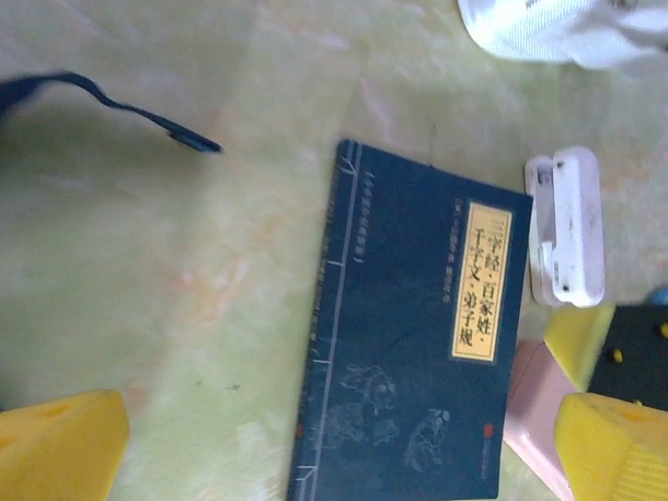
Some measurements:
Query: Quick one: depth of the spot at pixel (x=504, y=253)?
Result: around 26.4 cm
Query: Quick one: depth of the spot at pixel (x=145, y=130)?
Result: around 18.9 cm
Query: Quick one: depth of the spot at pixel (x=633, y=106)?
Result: around 39.0 cm
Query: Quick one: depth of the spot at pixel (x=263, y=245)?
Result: around 21.0 cm
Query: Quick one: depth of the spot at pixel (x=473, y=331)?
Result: around 25.2 cm
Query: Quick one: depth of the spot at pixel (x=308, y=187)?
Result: around 22.5 cm
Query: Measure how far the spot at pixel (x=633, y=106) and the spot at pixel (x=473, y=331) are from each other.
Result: around 29.7 cm
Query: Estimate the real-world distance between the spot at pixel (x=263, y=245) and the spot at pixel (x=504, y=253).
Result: around 14.9 cm
